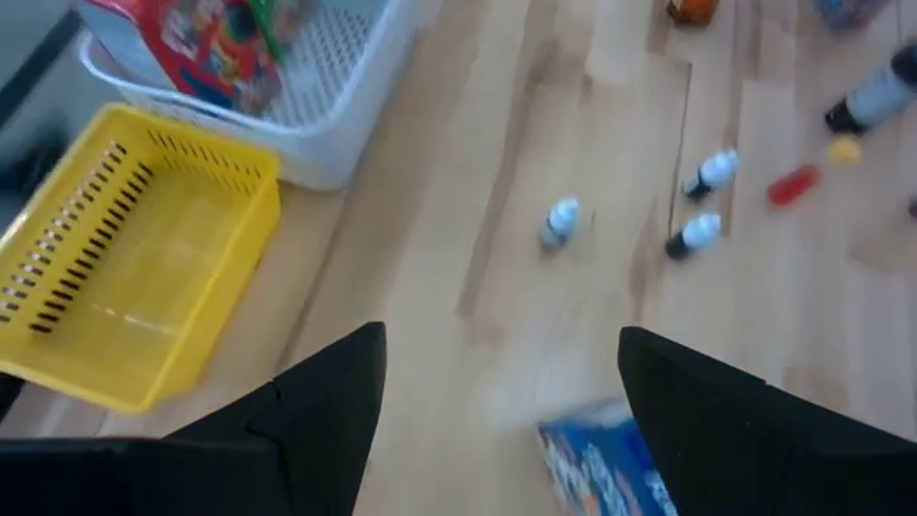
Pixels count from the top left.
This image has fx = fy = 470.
To retreat from the blue cereal box at (x=609, y=485), should a gripper at the image's centre head right or left in the picture? Answer: Left
After mirroring the image top-to-bottom, is the blue cereal box at (x=609, y=485) on the right or left side? Answer: Right
